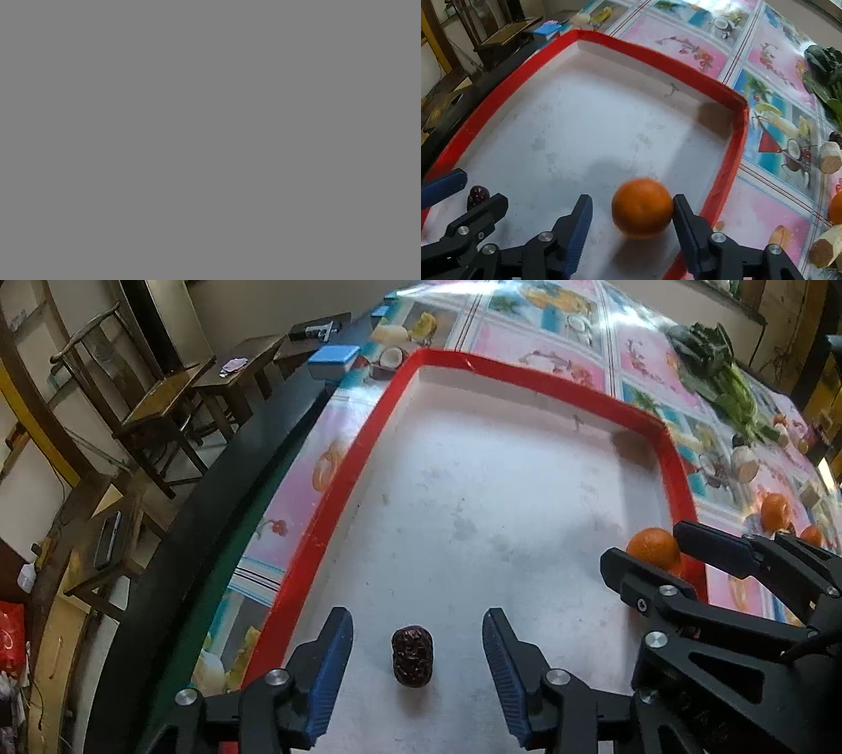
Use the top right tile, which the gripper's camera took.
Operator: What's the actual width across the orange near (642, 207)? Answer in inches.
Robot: 1.3 inches
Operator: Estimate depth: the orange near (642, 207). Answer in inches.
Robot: 3.9 inches
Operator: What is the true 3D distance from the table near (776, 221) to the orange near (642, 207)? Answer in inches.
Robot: 4.3 inches
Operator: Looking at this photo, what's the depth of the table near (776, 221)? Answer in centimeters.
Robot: 11.6 centimeters
